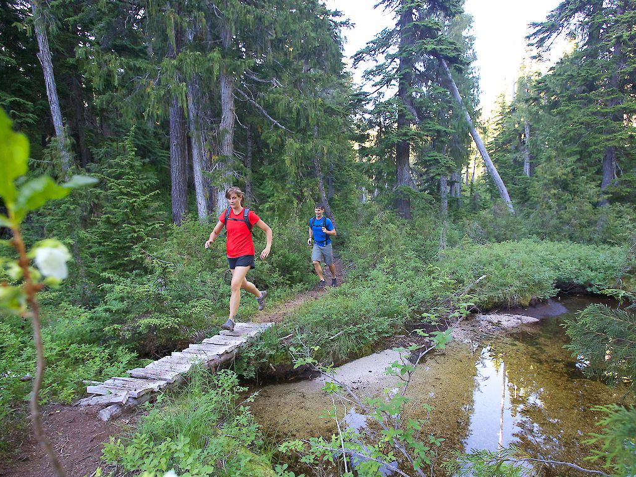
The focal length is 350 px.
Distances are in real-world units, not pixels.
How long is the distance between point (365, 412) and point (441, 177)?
13.9m

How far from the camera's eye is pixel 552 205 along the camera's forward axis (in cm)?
1473

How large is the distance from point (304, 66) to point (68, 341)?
12.5 metres

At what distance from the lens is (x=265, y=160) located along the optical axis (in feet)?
47.9

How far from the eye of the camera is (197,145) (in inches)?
433

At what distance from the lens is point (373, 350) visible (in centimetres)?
624

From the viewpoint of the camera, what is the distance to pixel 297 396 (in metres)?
5.02

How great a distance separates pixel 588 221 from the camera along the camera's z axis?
13.9 meters

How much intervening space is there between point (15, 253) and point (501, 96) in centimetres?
3856

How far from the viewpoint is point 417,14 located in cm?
1479

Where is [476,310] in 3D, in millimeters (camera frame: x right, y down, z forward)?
(3870, 1749, 8390)

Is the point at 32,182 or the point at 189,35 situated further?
the point at 189,35

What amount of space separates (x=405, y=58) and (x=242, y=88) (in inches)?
288

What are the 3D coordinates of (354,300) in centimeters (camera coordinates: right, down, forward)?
(70, 120, 666)

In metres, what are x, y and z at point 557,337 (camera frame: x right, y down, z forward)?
(4.92, 2.03, 7.04)

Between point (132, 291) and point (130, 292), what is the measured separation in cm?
4

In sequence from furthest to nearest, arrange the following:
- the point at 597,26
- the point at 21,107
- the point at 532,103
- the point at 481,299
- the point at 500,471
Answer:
the point at 532,103
the point at 597,26
the point at 21,107
the point at 481,299
the point at 500,471

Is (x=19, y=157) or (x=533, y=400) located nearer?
(x=19, y=157)

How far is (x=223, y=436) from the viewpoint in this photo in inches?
129

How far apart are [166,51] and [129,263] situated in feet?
25.1

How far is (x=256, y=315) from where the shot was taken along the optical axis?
6.78m

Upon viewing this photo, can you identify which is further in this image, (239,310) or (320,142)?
(320,142)

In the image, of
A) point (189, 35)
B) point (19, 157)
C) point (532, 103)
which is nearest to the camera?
point (19, 157)
